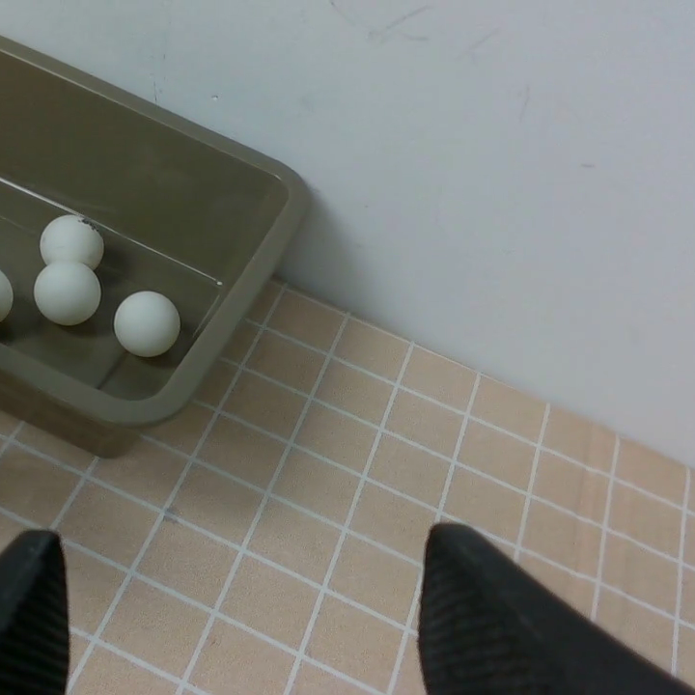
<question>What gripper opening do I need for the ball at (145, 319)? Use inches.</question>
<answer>approximately 1.6in</answer>
